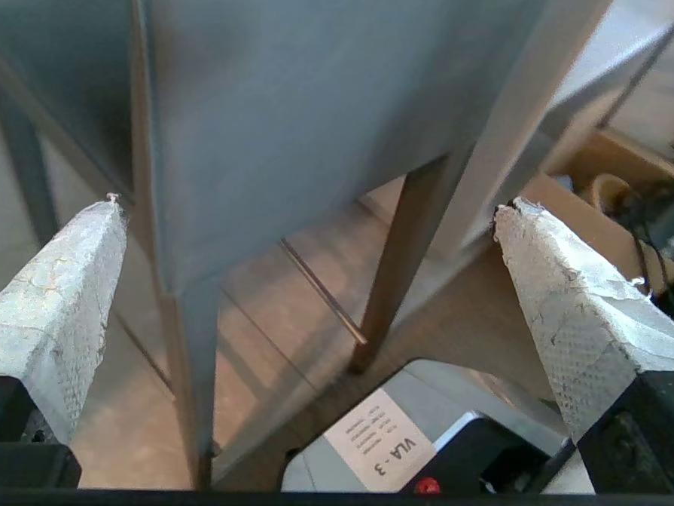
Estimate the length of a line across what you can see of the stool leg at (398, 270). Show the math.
True size: about 4.8 cm
Edge pixels: (379, 264), (414, 275)
Apparent size = sqrt((414 - 379)^2 + (275 - 264)^2) = 37 px
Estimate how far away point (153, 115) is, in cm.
21.7
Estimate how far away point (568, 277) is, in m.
0.097
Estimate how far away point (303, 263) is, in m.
1.059
